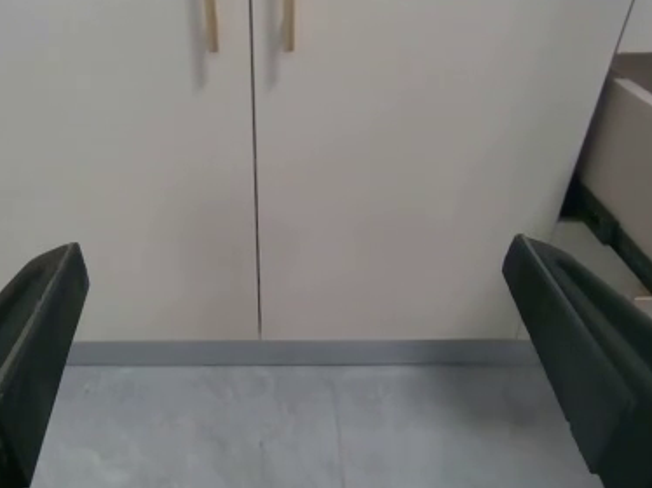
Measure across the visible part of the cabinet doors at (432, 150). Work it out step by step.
Actual span ≈ 40.1 cm
Edge pixels: (257, 150), (577, 150)
Span in pixels = 577 - 257 = 320 px
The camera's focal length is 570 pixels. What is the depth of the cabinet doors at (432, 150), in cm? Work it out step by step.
Distance = focal length · actual span / span in pixels = 570 · 40.1 / 320 = 71.4 cm
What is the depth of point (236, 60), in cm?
63.8
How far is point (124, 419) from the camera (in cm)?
94.6
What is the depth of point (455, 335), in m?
0.904
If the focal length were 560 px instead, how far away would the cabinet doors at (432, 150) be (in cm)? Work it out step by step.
Distance = focal length · actual span / span in pixels = 560 · 40.1 / 320 = 70.2 cm
